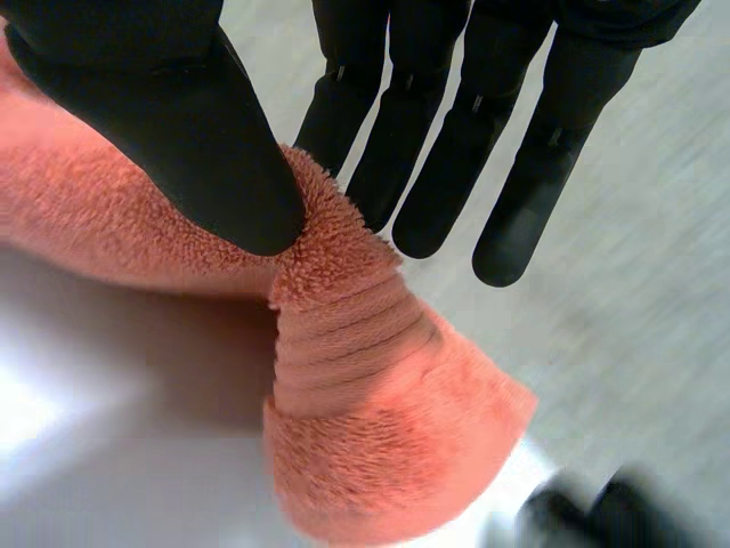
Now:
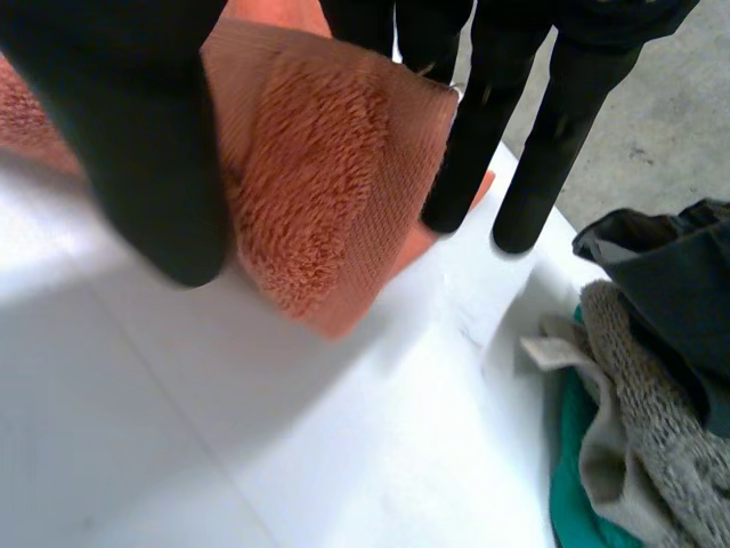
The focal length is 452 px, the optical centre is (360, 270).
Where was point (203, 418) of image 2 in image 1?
out of view
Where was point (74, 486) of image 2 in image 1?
out of view
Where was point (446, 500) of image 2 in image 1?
out of view
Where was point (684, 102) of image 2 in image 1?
[580, 320]
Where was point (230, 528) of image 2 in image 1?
out of view
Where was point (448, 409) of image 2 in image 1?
out of view
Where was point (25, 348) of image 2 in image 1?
out of view
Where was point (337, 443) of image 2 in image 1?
out of view
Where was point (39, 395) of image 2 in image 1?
out of view
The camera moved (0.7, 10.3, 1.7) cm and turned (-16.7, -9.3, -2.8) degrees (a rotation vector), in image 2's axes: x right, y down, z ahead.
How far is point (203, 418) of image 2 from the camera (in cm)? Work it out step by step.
In image 1: out of view, so can't triangulate
Depth by eye ≈ 13.4 cm
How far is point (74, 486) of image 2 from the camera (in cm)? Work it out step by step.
In image 1: out of view, so can't triangulate
Depth by eye ≈ 10.7 cm
